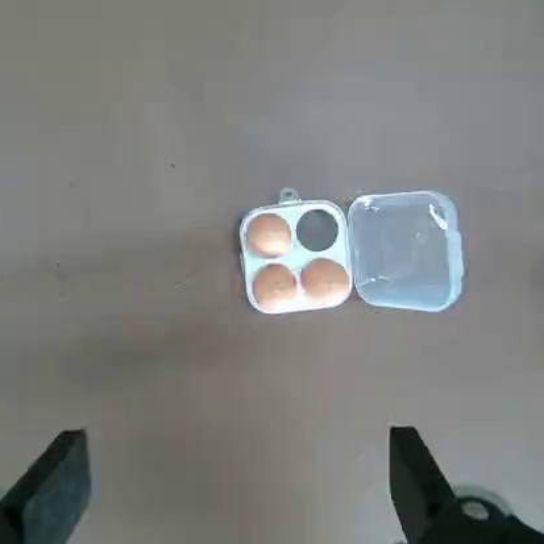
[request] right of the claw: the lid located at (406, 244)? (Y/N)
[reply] Y
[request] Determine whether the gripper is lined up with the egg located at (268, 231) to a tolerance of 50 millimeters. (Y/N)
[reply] Y
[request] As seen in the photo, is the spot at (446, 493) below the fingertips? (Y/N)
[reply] Y
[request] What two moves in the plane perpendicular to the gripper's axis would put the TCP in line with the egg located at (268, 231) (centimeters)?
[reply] 0.4 centimeters to the right and 3.8 centimeters up
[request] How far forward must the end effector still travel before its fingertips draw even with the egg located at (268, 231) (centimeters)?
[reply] 31.9 centimeters
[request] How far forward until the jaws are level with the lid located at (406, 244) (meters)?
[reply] 0.327 meters
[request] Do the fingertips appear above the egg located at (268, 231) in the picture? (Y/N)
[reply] N
